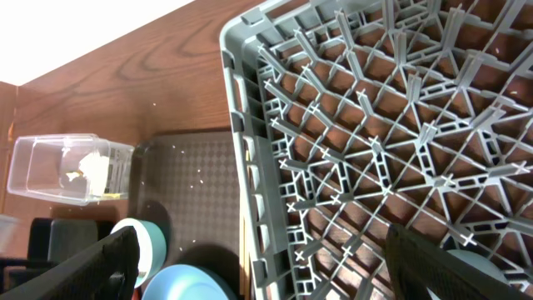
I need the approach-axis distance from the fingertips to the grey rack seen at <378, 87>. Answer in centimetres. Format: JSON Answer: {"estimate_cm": 29.5}
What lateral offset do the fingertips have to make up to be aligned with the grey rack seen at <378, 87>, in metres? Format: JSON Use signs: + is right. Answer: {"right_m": 0.152}
